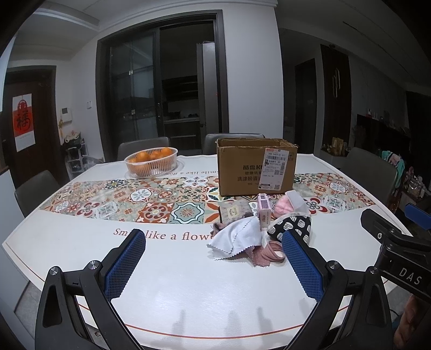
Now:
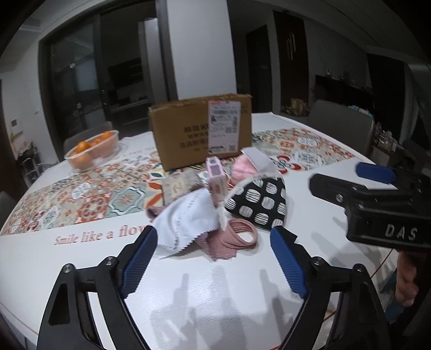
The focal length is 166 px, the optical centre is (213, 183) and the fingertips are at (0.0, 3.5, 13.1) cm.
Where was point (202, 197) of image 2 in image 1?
[253, 222]
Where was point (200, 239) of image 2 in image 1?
[248, 250]
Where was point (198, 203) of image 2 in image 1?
[250, 225]
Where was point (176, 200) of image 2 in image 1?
[234, 221]
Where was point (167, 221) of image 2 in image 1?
[228, 234]
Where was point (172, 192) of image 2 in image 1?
[229, 214]
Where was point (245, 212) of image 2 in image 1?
[281, 237]
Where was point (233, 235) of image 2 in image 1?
[271, 251]
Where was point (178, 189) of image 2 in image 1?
[233, 213]
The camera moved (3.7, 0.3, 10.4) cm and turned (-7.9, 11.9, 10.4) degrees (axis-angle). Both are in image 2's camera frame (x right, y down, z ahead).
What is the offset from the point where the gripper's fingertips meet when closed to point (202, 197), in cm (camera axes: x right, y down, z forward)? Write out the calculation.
In image 1: (253, 222)
Lens distortion: too large to triangulate
Depth ≈ 23.5 cm
Right of the camera = (x - centre x) · depth / focal length = (202 - 213) · 23.5 / 166 = -1.6 cm
Down from the camera = (y - centre y) · depth / focal length = (197 - 183) · 23.5 / 166 = 2.0 cm
Offset = (right, down, depth) - fingertips = (-1.6, 2.0, 23.5) - (0.0, 3.5, 13.1) = (-1.6, -1.5, 10.4) cm
Between the fingers? no
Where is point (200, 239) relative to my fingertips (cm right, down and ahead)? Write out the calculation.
In image 1: (248, 250)
Lens distortion: too large to triangulate
Depth ≈ 19.3 cm
Right of the camera ≈ -1.7 cm
Down from the camera ≈ 6.9 cm
Offset = (right, down, depth) - fingertips = (-1.7, 6.9, 19.3) - (0.0, 3.5, 13.1) = (-1.7, 3.4, 6.2) cm
Between the fingers? no
